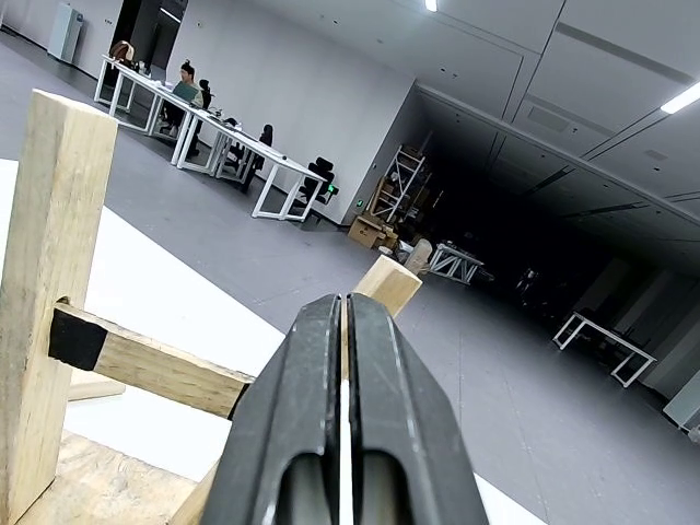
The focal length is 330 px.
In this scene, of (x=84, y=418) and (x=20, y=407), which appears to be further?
(x=84, y=418)

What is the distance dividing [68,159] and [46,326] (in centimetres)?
6.8

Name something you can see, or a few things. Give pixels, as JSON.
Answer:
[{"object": "ceiling light", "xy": [684, 98]}]

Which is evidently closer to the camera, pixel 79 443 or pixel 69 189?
pixel 69 189

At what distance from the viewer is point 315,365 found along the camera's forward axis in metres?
0.064

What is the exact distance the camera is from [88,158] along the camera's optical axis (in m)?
0.115

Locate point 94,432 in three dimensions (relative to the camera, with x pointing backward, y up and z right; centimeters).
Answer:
(-25.4, -11.4, -19.3)

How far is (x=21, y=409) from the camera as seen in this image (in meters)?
0.131

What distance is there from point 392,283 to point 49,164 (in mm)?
117

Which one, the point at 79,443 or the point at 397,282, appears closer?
the point at 397,282

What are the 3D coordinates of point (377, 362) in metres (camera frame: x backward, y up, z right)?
(-0.064, -0.015, 0.006)

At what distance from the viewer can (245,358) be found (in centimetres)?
42.5

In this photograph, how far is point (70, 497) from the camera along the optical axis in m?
0.176

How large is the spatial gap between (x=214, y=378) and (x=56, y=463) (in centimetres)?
12.8

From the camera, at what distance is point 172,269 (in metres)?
0.524

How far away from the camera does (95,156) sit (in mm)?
119

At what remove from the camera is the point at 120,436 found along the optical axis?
26.2 cm

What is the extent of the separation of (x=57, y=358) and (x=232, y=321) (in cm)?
35.0
